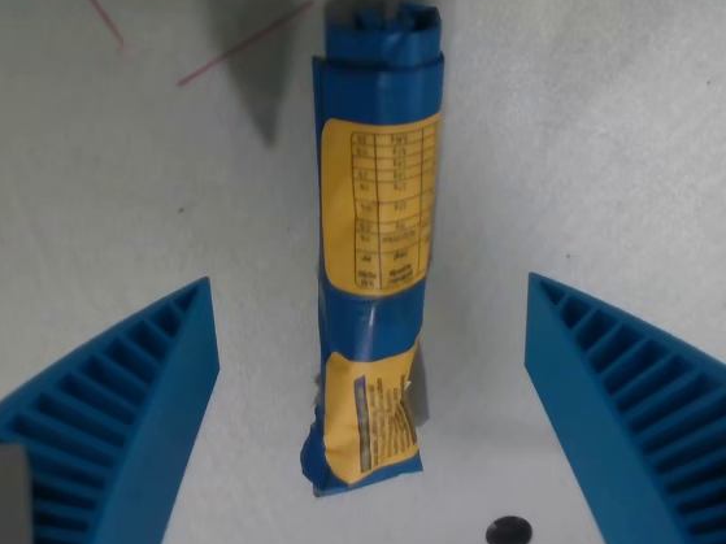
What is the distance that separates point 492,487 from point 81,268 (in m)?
0.168

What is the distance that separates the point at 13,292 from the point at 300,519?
133 mm

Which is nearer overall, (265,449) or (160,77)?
(160,77)

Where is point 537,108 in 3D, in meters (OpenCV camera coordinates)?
(0.052, -0.049, 0.236)

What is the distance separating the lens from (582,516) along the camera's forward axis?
0.304m

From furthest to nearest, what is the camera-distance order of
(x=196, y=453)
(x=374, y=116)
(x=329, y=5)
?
(x=196, y=453)
(x=329, y=5)
(x=374, y=116)

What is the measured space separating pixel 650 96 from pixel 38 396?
195 mm

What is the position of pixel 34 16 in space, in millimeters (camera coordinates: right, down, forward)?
(-91, -71, 222)

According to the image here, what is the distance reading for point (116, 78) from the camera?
0.752 ft

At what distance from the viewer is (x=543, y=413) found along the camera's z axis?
11.13 inches

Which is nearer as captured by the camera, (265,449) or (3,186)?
(3,186)

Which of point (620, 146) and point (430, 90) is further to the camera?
point (620, 146)

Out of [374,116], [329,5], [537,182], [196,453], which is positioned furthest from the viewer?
[196,453]

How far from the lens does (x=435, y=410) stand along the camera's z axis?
0.282 m

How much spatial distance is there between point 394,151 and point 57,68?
0.332ft

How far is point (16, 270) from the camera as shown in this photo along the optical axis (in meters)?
0.254

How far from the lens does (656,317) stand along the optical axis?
0.268 metres

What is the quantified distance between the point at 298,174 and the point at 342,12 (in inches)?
1.94

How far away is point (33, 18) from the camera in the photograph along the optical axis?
0.222 m

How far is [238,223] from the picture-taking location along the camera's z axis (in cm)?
24.9

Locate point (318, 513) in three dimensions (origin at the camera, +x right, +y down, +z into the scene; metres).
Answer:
(-0.017, 0.093, 0.300)

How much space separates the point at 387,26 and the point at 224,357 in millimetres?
126

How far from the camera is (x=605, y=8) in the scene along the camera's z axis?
0.735 feet
